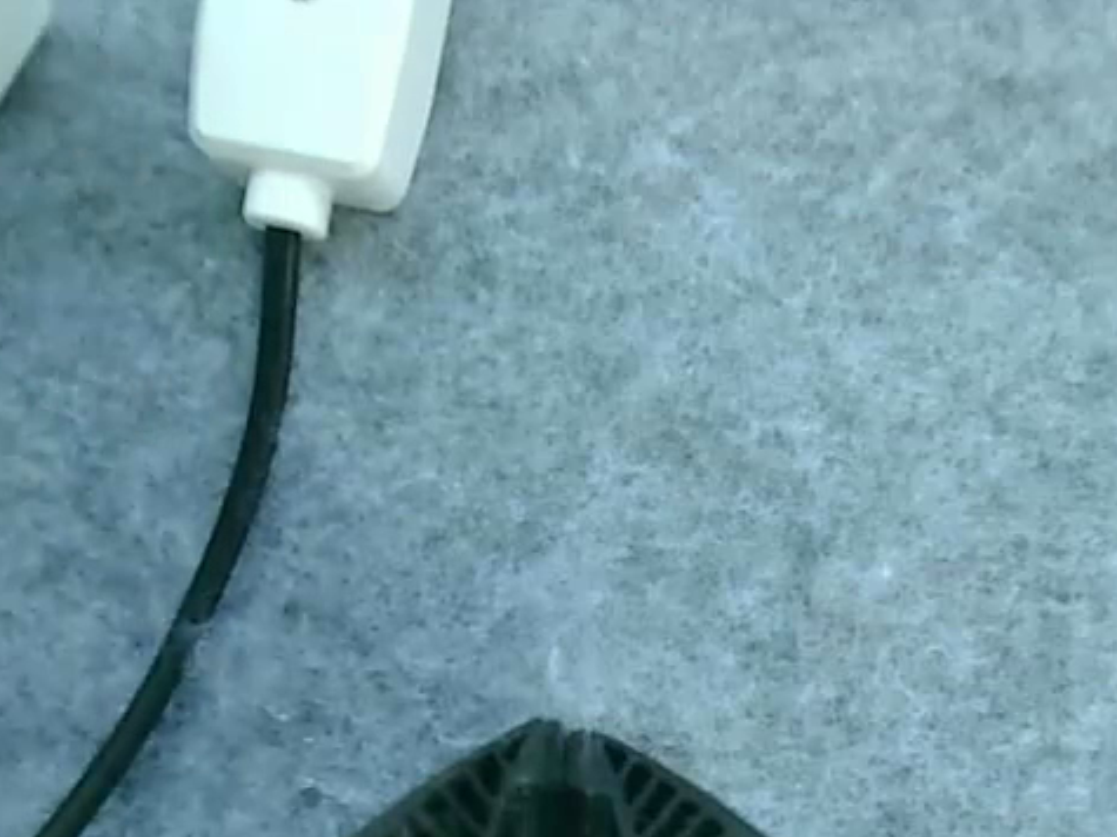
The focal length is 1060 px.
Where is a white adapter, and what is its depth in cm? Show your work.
Position in the image: (311, 90)
Edges: (191, 118), (426, 118)
Apparent size = 426 - 191 = 235 px
Actual size ≈ 3.2 cm
Depth = focal length × actual size / apparent size = 1060 × 3.2 / 235 = 14.4 cm
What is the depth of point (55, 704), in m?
0.15
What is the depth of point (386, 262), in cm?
16.0
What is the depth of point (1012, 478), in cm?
15.6
